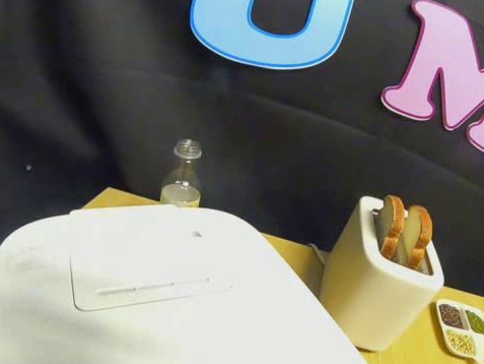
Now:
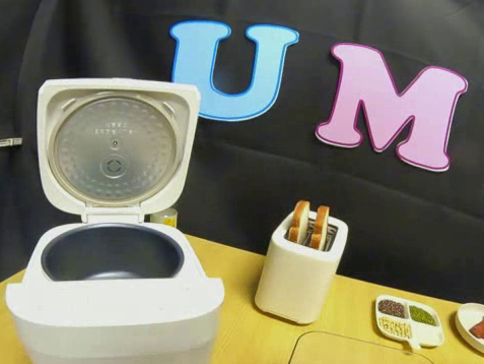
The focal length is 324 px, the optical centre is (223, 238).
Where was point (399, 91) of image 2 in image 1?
[481, 66]
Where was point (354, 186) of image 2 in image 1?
[415, 166]
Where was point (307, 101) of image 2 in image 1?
[375, 57]
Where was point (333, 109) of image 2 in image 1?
[406, 72]
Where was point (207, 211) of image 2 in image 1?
[227, 182]
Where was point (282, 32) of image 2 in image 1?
out of view
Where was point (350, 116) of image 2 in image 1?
[425, 84]
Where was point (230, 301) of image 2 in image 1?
hidden
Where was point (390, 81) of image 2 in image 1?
[473, 54]
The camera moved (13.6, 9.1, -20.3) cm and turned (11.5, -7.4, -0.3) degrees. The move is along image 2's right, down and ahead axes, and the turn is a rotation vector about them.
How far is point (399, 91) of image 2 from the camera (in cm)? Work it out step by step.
Match in image 1: (481, 66)
Lens distortion: too large to triangulate
Depth by eye ≈ 58.6 cm
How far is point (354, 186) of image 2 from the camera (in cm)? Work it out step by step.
Match in image 1: (415, 166)
Lens distortion: too large to triangulate
Depth by eye ≈ 69.1 cm
